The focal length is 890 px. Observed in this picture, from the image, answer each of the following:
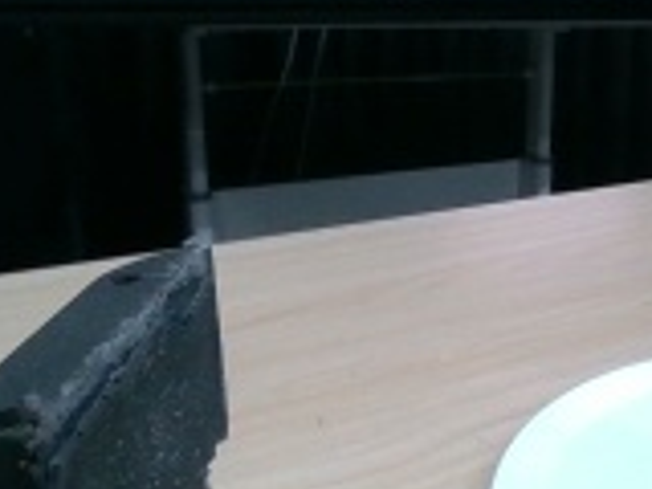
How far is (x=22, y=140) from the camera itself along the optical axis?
4.153 ft

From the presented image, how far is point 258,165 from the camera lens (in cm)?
129.9

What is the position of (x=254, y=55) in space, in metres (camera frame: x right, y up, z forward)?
(-0.091, 0.260, 1.251)

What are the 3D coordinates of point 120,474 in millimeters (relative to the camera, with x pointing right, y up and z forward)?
(-16, -19, 77)

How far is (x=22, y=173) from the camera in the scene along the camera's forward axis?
127.8 centimetres

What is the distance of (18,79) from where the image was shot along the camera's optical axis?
4.074ft

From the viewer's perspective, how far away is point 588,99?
1.428 metres

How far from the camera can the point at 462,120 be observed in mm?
1358

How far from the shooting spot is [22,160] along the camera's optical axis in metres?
1.273

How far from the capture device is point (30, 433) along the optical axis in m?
0.066

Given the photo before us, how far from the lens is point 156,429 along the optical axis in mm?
84
